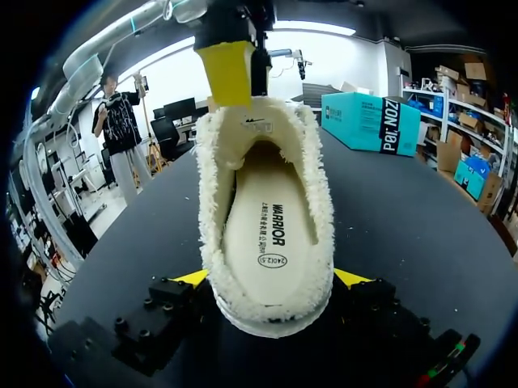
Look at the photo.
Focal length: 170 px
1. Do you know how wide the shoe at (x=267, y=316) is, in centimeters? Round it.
7 cm
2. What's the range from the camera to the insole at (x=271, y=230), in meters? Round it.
0.11 m
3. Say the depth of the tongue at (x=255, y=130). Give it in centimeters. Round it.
12 cm
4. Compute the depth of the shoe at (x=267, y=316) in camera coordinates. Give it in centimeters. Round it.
6 cm
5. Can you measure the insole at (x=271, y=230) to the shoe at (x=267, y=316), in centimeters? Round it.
6 cm
